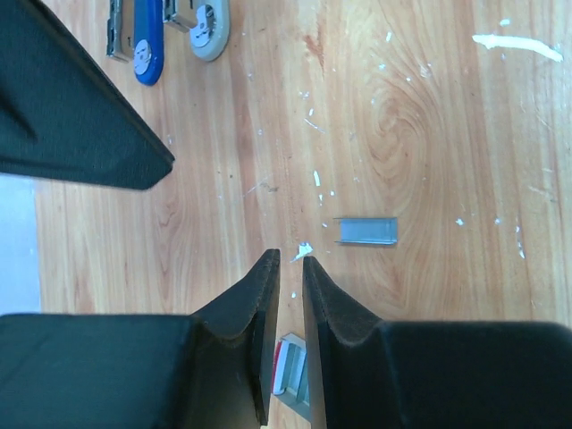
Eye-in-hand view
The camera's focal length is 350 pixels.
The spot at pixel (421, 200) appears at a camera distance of 16.1 cm.
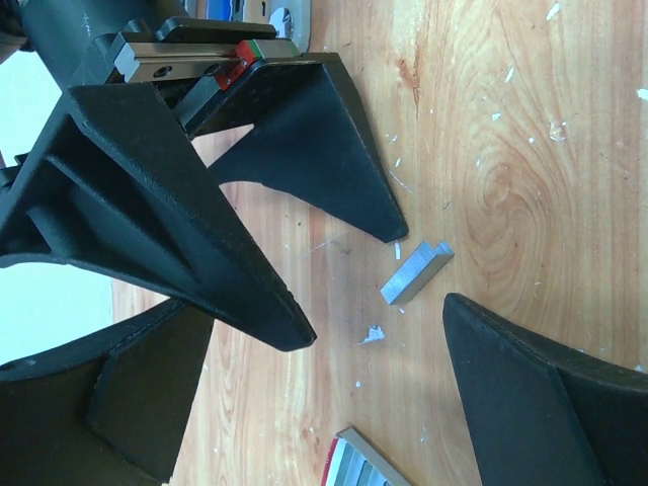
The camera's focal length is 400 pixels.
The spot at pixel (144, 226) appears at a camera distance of 10.8 cm.
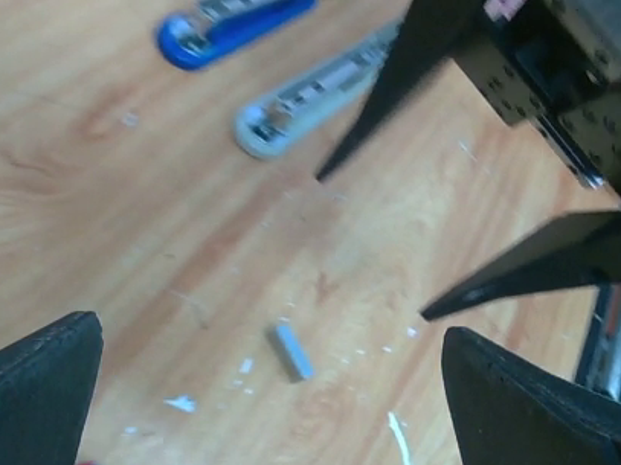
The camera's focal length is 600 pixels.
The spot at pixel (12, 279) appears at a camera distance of 26.2 cm.
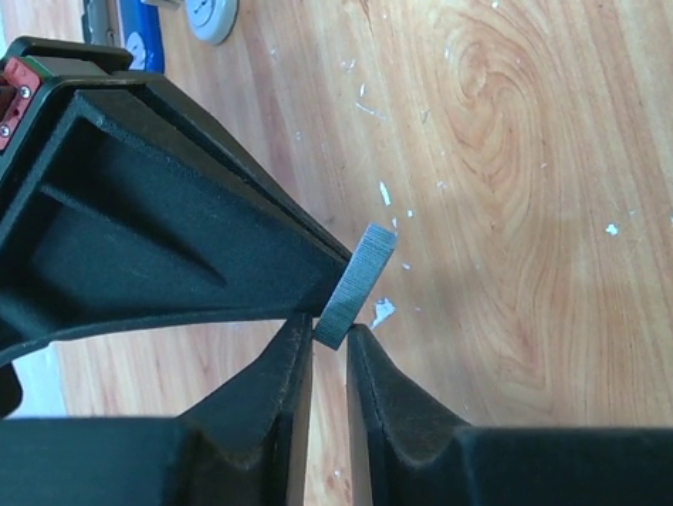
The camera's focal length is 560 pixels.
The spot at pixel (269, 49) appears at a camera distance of 23.9 cm.
